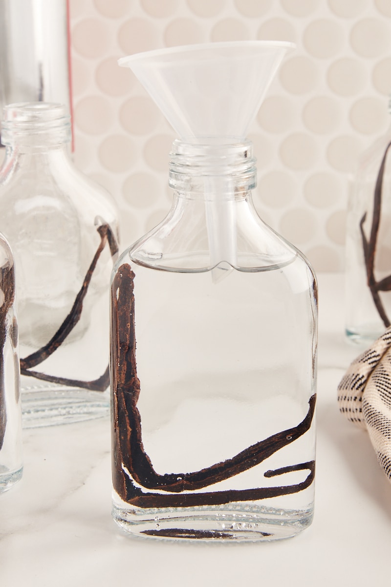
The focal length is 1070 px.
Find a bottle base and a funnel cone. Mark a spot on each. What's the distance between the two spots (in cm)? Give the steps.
Bottle base: pixel (214, 522), depth ≈ 37.6 cm
Funnel cone: pixel (209, 84), depth ≈ 36.1 cm
Gap across the image ≈ 15.0 cm
Depth gap = 37.6 − 36.1 = 1.5 cm
Straight-line distance = √(gap across the image² + depth gap²) = √(15.0² + 1.5²) = 15.1 cm
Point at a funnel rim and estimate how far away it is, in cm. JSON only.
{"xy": [200, 47], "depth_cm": 34.9}
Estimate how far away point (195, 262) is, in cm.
37.4
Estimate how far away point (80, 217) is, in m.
0.459
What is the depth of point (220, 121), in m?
0.370
